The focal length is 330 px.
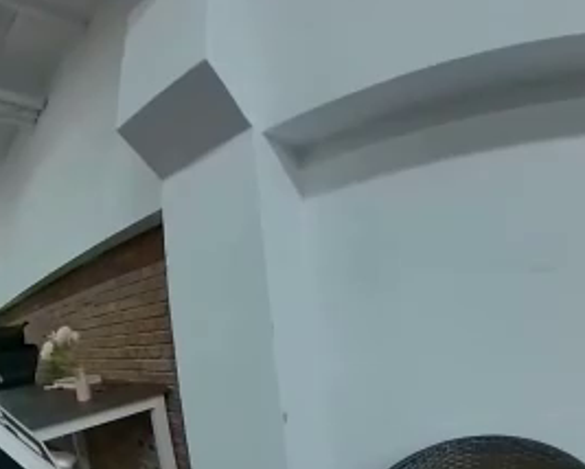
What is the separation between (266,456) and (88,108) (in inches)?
78.28

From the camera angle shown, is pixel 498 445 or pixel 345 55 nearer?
pixel 498 445

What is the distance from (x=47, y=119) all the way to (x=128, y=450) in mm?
2373

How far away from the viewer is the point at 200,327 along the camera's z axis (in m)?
0.898

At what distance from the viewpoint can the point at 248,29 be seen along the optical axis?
0.992m

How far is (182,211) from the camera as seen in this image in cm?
100.9

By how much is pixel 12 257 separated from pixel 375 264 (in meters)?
3.111

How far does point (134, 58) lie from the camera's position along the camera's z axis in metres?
1.023

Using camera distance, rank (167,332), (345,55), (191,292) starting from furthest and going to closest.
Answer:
(167,332) > (191,292) > (345,55)

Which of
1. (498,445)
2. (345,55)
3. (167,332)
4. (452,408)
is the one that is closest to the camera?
(498,445)

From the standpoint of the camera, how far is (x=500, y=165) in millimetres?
706

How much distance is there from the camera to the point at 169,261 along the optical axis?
3.326 ft

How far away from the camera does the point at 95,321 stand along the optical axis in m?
1.691

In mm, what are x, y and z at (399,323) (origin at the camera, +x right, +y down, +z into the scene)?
(267, 212, 770)

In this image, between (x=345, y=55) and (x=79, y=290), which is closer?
(x=345, y=55)

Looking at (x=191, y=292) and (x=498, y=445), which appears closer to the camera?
(x=498, y=445)

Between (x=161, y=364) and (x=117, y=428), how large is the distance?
0.626 m

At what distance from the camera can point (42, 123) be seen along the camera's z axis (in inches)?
90.91

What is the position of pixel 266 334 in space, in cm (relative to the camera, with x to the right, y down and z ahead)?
(-6.5, 23.5, 76.4)

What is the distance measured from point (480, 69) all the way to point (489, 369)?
2.208 ft

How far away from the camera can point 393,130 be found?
871 mm

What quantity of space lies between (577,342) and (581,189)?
0.337 meters

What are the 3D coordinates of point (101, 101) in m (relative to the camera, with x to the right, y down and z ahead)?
(-0.992, -0.738, 1.671)
